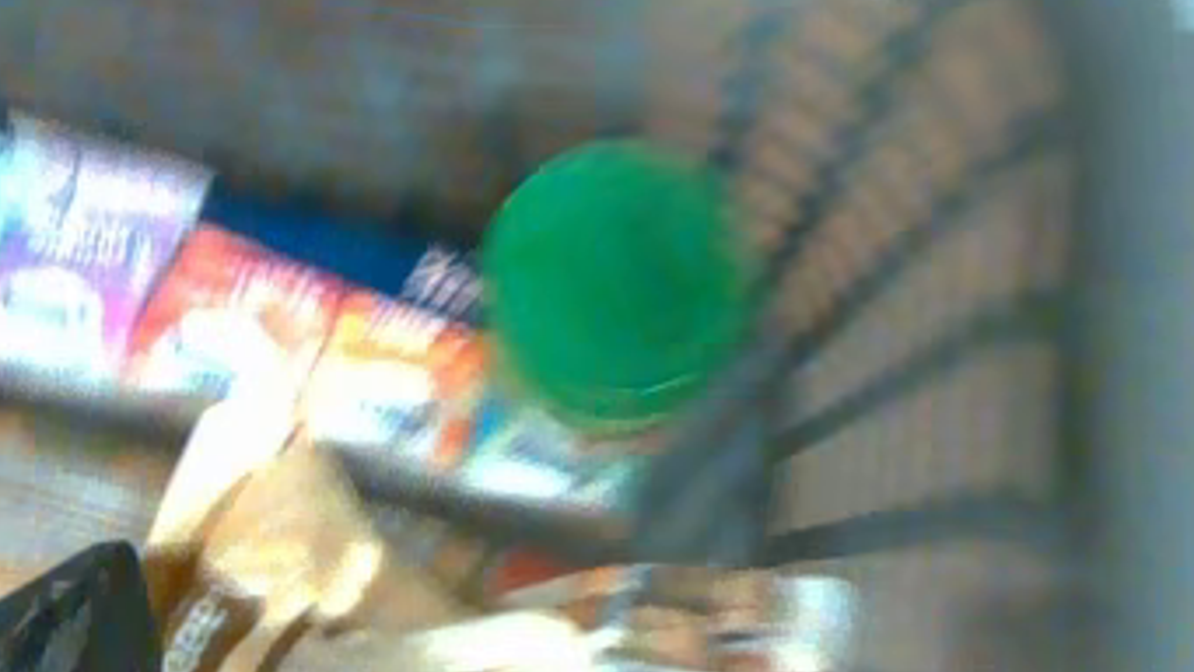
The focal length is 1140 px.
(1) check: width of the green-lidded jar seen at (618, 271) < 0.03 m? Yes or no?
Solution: No
